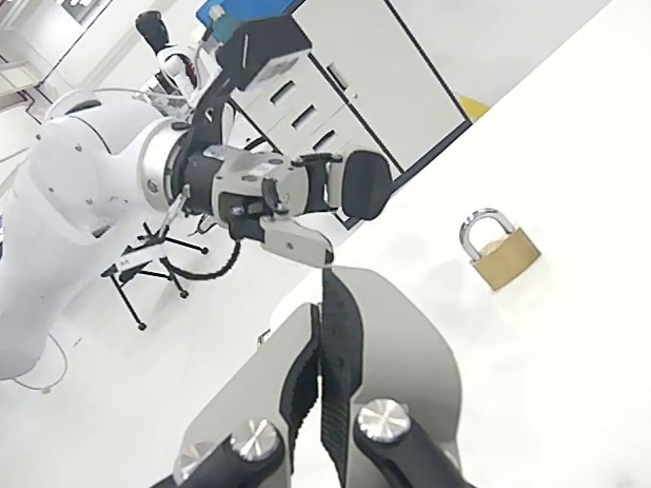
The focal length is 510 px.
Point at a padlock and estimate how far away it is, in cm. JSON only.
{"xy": [510, 255], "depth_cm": 36.7}
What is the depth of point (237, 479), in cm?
7.7
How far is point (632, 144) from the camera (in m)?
0.367
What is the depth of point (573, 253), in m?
0.344
